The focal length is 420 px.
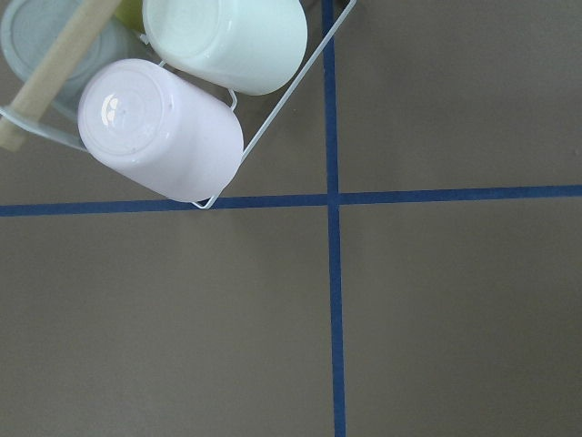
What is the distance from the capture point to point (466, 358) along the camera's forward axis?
1.191 feet

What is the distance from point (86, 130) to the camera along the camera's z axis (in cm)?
22.0

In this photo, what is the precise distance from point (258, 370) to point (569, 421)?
0.885ft

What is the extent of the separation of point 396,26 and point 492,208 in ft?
0.58

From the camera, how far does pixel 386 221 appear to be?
1.203 feet

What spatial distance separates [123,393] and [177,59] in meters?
0.30

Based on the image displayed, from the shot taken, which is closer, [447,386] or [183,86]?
[183,86]

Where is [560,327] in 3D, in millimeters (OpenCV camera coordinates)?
(230, 91, 359)

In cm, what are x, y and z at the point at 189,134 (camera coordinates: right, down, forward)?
(-5.4, -4.6, 22.4)

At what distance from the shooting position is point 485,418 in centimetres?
36.2

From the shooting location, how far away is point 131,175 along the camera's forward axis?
231 mm

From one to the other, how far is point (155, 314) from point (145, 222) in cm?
8.2

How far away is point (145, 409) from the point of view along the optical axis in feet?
1.23

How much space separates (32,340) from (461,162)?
0.41 metres

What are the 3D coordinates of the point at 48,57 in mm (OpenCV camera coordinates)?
(-120, -81, 208)

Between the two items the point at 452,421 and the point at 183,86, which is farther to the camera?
the point at 452,421

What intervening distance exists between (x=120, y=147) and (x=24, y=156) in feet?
0.75

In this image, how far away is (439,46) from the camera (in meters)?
0.36

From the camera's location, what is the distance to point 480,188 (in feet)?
1.19

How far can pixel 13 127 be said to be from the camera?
0.682 ft

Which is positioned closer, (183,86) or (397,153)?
(183,86)
